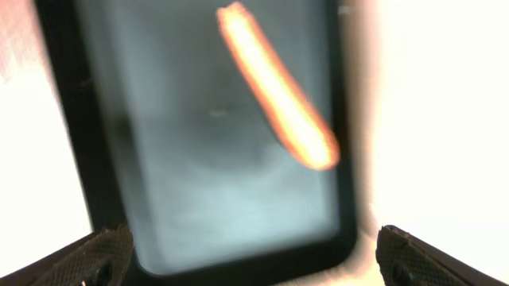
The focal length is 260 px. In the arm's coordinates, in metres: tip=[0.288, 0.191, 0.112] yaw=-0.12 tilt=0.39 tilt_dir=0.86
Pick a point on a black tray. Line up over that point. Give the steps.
Black tray: pixel (241, 218)
Where the gripper would land: (221, 165)
Offset right in the picture ~ 0.017 m
Offset up in the picture ~ -0.048 m
Picture right, in the arm's axes = (cos(yaw), sin(yaw)) = (cos(-0.12), sin(-0.12)) = (0.993, -0.120)
Picture up, in the arm's axes = (-sin(yaw), cos(yaw)) = (0.120, 0.993)
Move = offset right * picture right + offset up * picture up = 0.017 * (0.993, -0.120) + (-0.048) * (0.120, 0.993) = (0.011, -0.050) m
Goal = tip + move = (0.288, 0.191) + (0.011, -0.050) = (0.299, 0.141) m
Length of the move = sqrt(0.011**2 + (-0.050)**2) = 0.051 m
Lined up already (within 0.02 m)? 0.051 >= 0.02, so no
